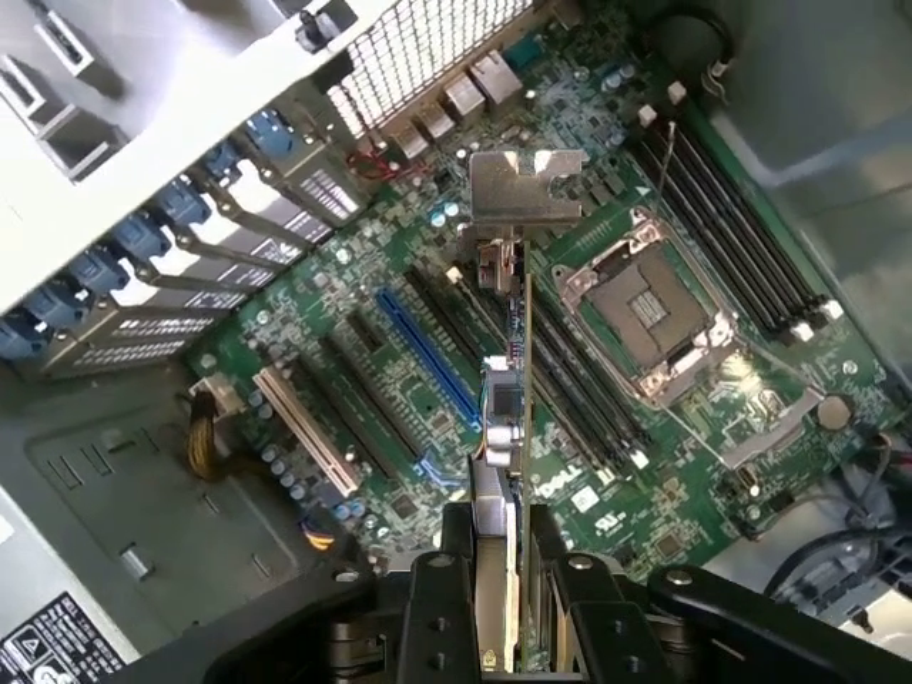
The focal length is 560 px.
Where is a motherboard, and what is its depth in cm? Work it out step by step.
Position in the image: (707, 381)
Endpoints: (340, 524), (759, 191)
Span in pixels = sqrt((759 - 340)^2 + (524 - 191)^2) = 535 px
Real span ≈ 30.4 cm
Depth = focal length * real span / span in pixels = 560 * 30.4 / 535 = 31.8 cm
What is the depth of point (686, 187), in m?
0.311
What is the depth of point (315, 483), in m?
0.326
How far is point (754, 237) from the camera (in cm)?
31.4
